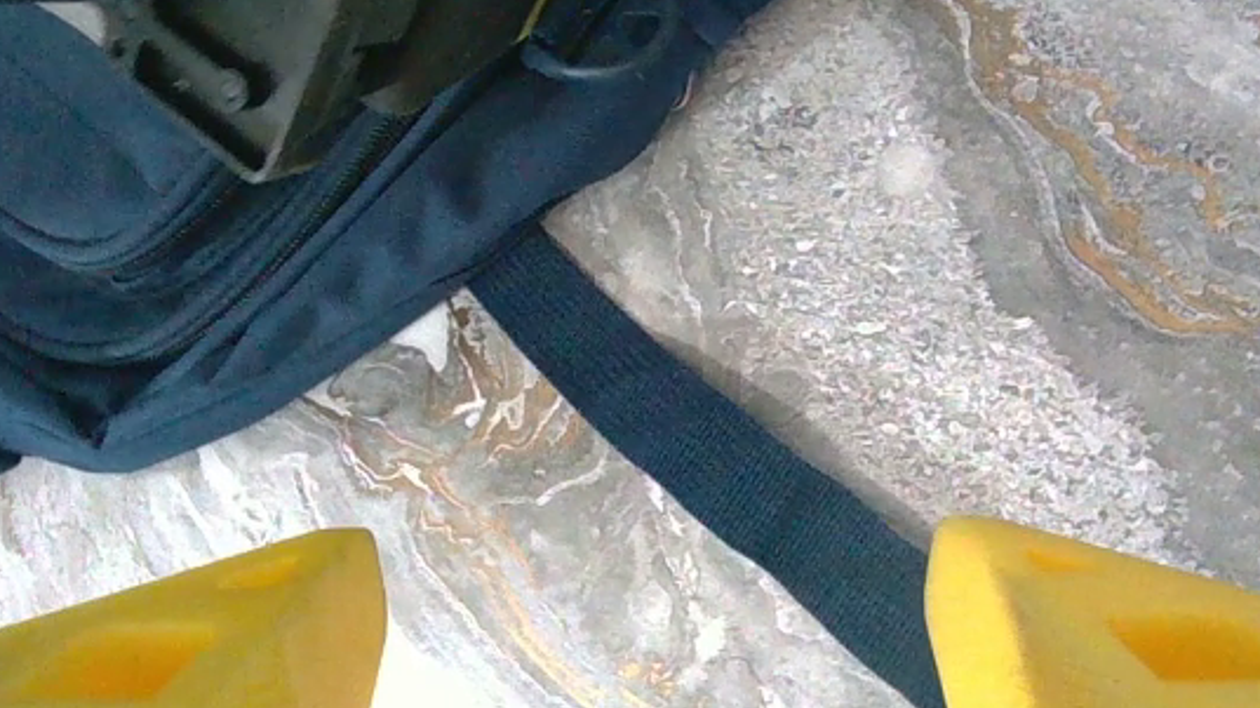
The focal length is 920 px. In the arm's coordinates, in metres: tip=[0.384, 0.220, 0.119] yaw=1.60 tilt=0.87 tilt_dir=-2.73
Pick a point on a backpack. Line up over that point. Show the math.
Backpack: at (106, 306)
Going straight down, the gripper lands at: (861, 549)
Gap right in the picture ≈ -0.181 m
Gap up in the picture ≈ 0.059 m
Picture right, in the arm's axes = (cos(yaw), sin(yaw)) = (cos(1.60), sin(1.60)) = (-0.029, 1.000)
Picture up, in the arm's axes = (-sin(yaw), cos(yaw)) = (-1.000, -0.029)
Move = gap right × picture right + gap up × picture up = -0.181 × (-0.029, 1.000) + 0.059 × (-1.000, -0.029) = (-0.054, -0.183) m
New position = tip + move = (0.384, 0.220) + (-0.054, -0.183) = (0.330, 0.037) m
Distance to move = √((-0.054)² + (-0.183)²) = 0.191 m
Lined up already (within 0.02 m)? 0.191 ≥ 0.02, so no
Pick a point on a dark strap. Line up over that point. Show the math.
Dark strap: at (791, 518)
Going straight down, the gripper lands at: (861, 549)
Gap right in the picture ≈ -0.014 m
Gap up in the picture ≈ 0.006 m
Picture right, in the arm's axes = (cos(yaw), sin(yaw)) = (cos(1.60), sin(1.60)) = (-0.029, 1.000)
Picture up, in the arm's axes = (-sin(yaw), cos(yaw)) = (-1.000, -0.029)
Move = gap right × picture right + gap up × picture up = -0.014 × (-0.029, 1.000) + 0.006 × (-1.000, -0.029) = (-0.006, -0.014) m
New position = tip + move = (0.384, 0.220) + (-0.006, -0.014) = (0.378, 0.206) m
Distance to move = √((-0.006)² + (-0.014)²) = 0.015 m
Lined up already (within 0.02 m)? 0.015 < 0.02, so yes
